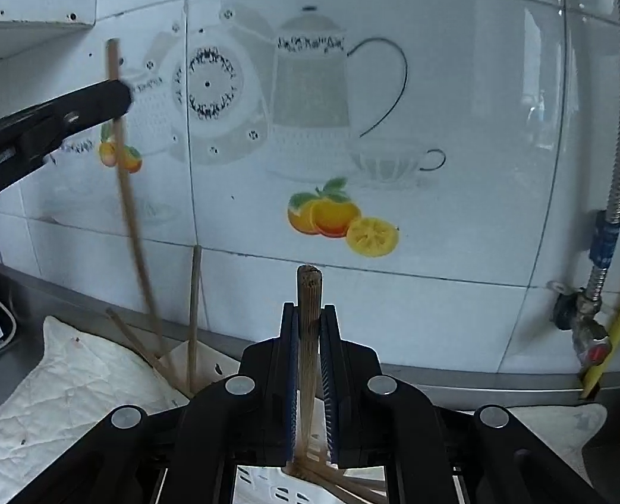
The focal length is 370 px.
The quilted cloth at x=66, y=402 sits 40 cm from the camera.
In the comparison between the spot at pixel x=119, y=375 and the spot at pixel x=512, y=331, the closer to the camera is the spot at pixel x=512, y=331.
Comparing the spot at pixel x=581, y=41 and the spot at pixel x=208, y=368, the smaller distance from the camera belongs to the spot at pixel x=581, y=41.
Relative to the camera, the spot at pixel x=193, y=298 is deeper than the spot at pixel x=376, y=239 by 8 cm.
The camera depth at the spot at pixel x=188, y=210 is 35 cm.
